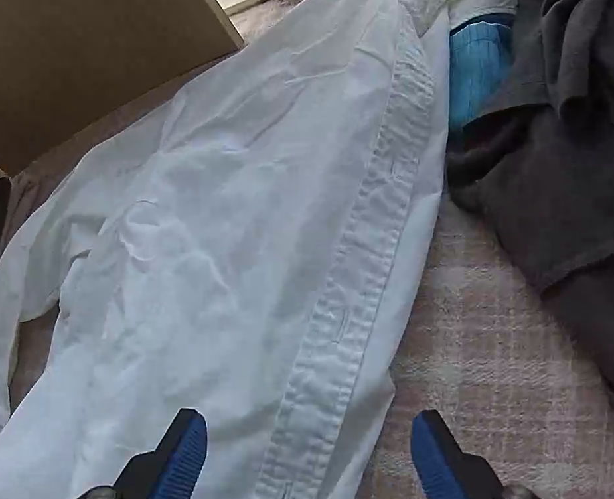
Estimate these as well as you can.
- nearest pick (point (374, 448), point (559, 399)): point (559, 399)
- nearest pick (point (476, 153), point (334, 366)): point (334, 366)
- nearest pick (point (356, 271), point (42, 277)): point (356, 271)
- Euclidean point (42, 277)–point (334, 366) (cm): 26.0
- depth at point (419, 136) (cm): 18.3
